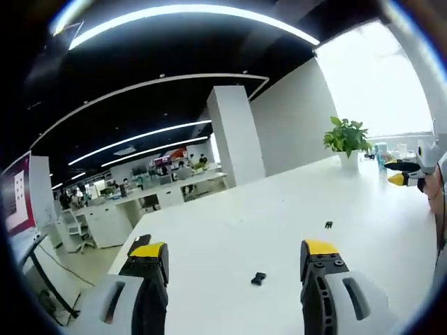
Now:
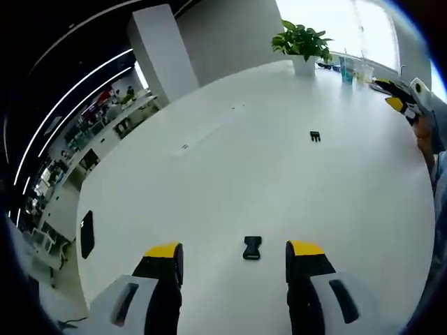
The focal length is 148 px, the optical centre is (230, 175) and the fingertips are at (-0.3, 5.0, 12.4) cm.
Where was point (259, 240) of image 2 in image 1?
[264, 276]
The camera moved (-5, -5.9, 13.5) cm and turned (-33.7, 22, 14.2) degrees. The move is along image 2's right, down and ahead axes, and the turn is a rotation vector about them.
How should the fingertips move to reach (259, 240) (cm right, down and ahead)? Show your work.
Match in image 1: (264, 276)
Lens distortion: too large to triangulate
Depth by eye ~ 16.1 cm
Right of the camera ~ 3.5 cm
Down from the camera ~ 7.7 cm
Offset = (right, down, depth) - fingertips = (3.5, 7.7, 16.1) - (-0.3, 5.0, 12.4) = (3.8, 2.7, 3.7) cm
Would closing now pinch that exact spot? no
